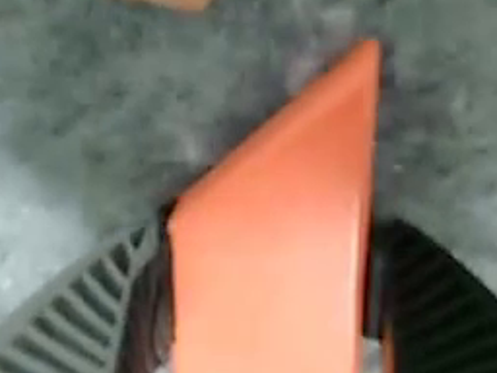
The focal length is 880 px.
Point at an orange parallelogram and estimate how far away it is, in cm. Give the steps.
Location: (268, 234)
Edge pixels: (172, 262), (362, 275)
Size in the image = √((362 − 172)² + (275 − 262)²) = 190 px
Real size ≈ 2.4 cm
Distance = focal length × real size ÷ size in the image = 880 × 2.4 ÷ 190 = 11.1 cm
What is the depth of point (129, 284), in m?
0.103
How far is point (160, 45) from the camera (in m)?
0.108
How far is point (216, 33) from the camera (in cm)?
10.8
